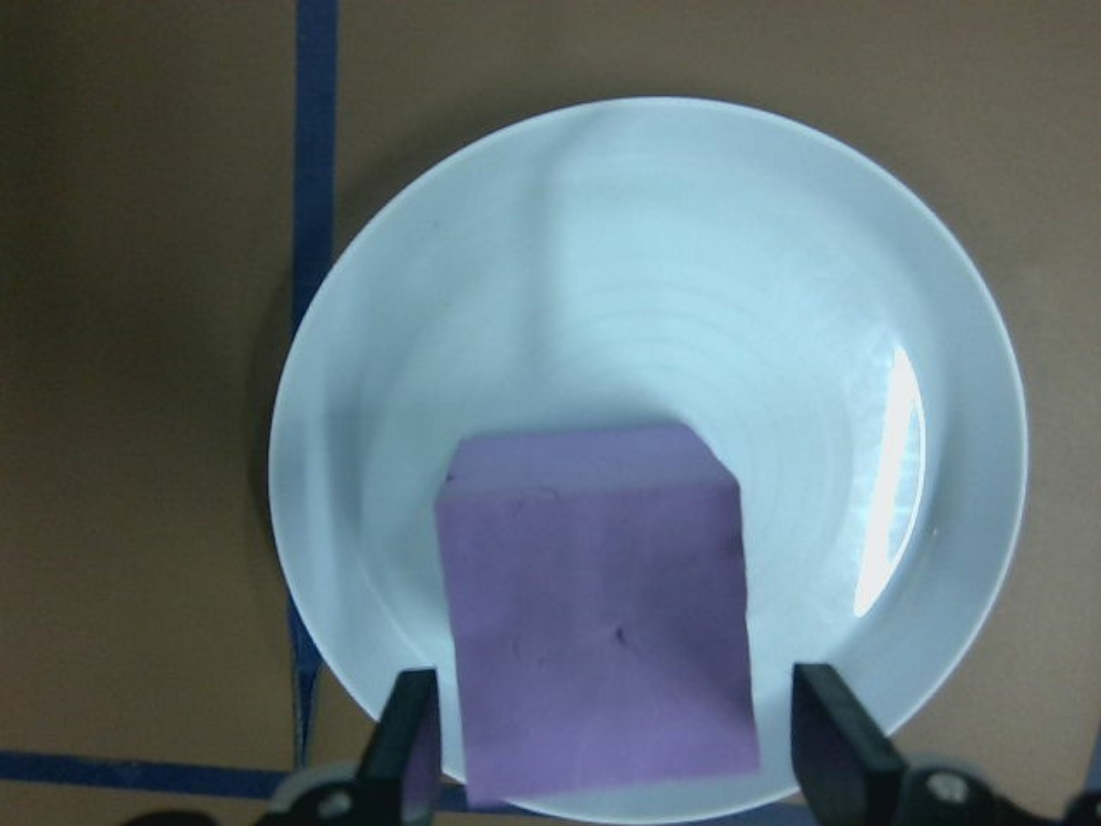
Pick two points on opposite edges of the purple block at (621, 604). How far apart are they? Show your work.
Physical span ≈ 6.0 cm
Endpoints: (451, 624), (745, 591)
Span in pixels = √((745 − 451)² + (624 − 591)²) = 296 px
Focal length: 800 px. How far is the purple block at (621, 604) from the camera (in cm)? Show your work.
Distance from the camera = focal length × physical span ÷ span in pixels = 800 × 6.0 ÷ 296 = 16.2 cm
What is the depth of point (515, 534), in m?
0.16
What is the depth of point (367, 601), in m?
0.23
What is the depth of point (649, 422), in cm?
21.8
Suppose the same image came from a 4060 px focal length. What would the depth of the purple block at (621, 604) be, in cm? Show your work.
Distance from the camera = focal length × physical span ÷ span in pixels = 4060 × 6.0 ÷ 296 = 82.3 cm
